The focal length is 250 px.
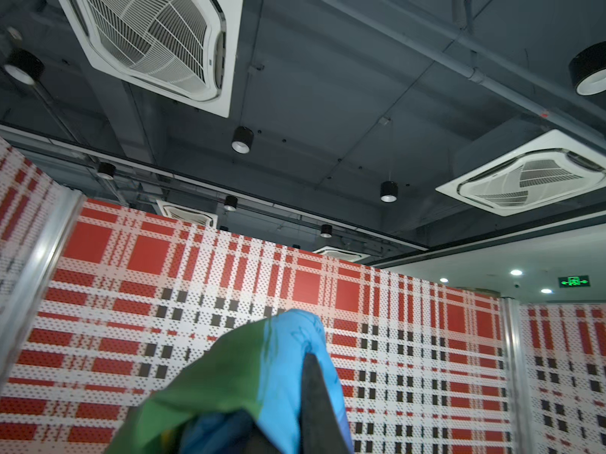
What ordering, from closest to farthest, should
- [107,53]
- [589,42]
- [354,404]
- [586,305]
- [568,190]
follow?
[354,404] → [586,305] → [107,53] → [589,42] → [568,190]

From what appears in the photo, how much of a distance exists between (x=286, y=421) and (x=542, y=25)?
2672 mm

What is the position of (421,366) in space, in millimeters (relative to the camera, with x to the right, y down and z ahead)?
(313, 344, 692)

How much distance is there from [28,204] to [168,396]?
55.5 centimetres

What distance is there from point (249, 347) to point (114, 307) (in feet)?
1.823

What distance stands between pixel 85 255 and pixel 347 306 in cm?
59.2

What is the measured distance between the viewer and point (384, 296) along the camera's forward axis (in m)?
0.706

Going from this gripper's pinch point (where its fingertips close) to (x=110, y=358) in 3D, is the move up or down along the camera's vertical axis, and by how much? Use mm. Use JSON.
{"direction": "down", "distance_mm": 182}

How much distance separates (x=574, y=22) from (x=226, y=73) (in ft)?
7.419

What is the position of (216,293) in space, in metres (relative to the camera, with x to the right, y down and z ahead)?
(-0.193, 0.138, 0.560)

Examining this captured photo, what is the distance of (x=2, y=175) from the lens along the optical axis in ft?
1.151

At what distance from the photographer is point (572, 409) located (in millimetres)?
666

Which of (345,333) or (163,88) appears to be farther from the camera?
(163,88)

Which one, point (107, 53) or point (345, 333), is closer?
point (345, 333)

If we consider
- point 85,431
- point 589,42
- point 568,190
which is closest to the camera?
point 85,431

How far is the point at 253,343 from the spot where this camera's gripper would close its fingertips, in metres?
0.023

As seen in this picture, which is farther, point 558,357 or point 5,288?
point 558,357

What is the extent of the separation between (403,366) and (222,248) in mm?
540

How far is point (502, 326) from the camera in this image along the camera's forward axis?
82.4cm

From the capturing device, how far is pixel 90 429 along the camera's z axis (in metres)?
0.436

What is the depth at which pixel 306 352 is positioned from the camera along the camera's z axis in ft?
0.294

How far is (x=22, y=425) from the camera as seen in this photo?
16.04 inches

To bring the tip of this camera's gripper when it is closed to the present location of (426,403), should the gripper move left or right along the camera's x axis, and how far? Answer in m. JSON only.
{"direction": "right", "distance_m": 0.319}

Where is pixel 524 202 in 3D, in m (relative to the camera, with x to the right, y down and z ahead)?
(2.032, -0.216, 2.421)

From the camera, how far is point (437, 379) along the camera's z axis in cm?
69.9

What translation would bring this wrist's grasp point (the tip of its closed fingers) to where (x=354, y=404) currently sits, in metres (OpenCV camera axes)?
(0.124, 0.338, 0.512)

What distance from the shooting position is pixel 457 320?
2.530 feet
